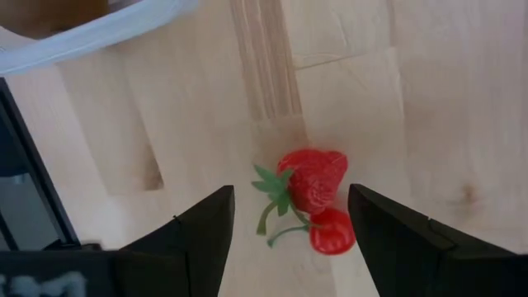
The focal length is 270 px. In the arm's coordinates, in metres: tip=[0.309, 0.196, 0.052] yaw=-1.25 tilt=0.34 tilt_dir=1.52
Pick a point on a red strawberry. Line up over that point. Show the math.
Red strawberry: pixel (319, 167)
Spot straight below the gripper: (302, 178)
Offset right in the image ≈ 0.007 m
Offset up in the image ≈ 0.005 m
Image right, in the arm's axes = (cos(yaw), sin(yaw)) = (cos(-1.25), sin(-1.25)) = (0.315, -0.949)
Image up, in the arm's axes = (-sin(yaw), cos(yaw)) = (0.949, 0.315)
Move = offset right × image right + offset up × image up = 0.007 × (0.315, -0.949) + 0.005 × (0.949, 0.315) = (0.007, -0.005) m
Goal = tip + move = (0.309, 0.196) + (0.007, -0.005) = (0.316, 0.191) m
Distance to move = √(0.007² + (-0.005)²) = 0.009 m
Lined up before moving (within 0.02 m)? 0.009 < 0.02, so yes
